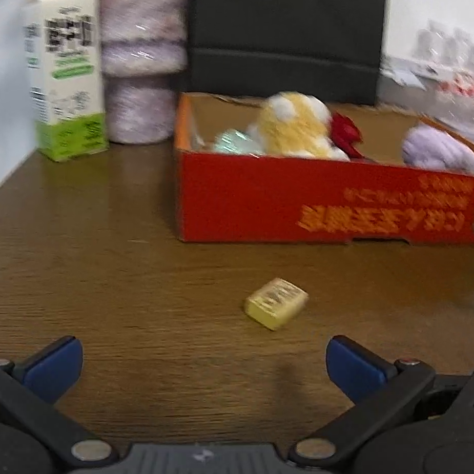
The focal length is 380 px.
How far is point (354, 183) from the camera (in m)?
0.25
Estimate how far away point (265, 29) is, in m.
0.41
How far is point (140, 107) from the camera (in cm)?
45.6
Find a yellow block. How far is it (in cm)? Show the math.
Pixel: (277, 303)
Endpoints: (262, 286), (289, 320)
Span in the image = √((289 - 262)² + (320 - 286)²) = 43 px
True span ≈ 2.5 cm
Depth = focal length · true span / span in the image = 380 · 2.5 / 43 = 22.1 cm
